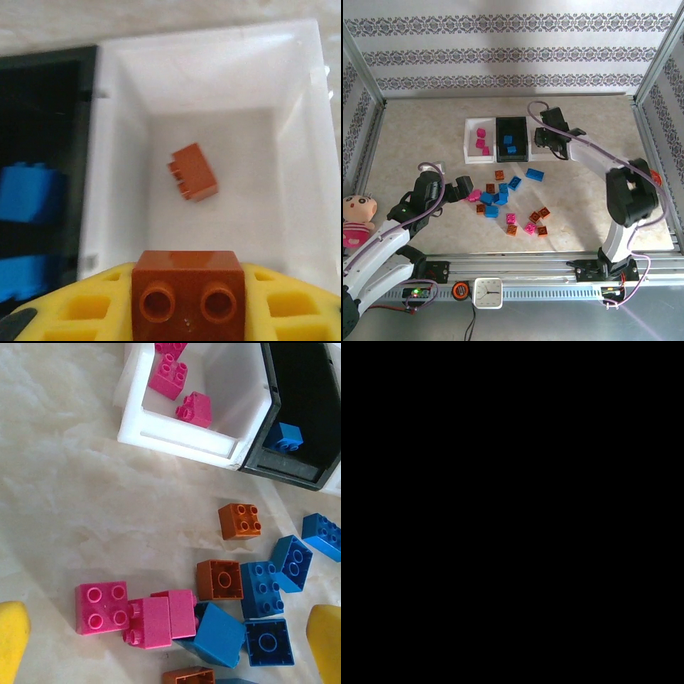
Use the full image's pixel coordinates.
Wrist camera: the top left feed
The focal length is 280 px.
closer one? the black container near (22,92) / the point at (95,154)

The point at (95,154)

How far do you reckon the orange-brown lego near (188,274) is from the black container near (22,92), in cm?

Approximately 19.1 cm

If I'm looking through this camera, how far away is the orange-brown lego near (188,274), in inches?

Approximately 2.8 in

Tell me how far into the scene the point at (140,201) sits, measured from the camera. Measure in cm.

Approximately 19.1 cm

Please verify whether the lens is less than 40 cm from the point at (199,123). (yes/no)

Yes

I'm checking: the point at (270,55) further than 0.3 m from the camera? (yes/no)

No

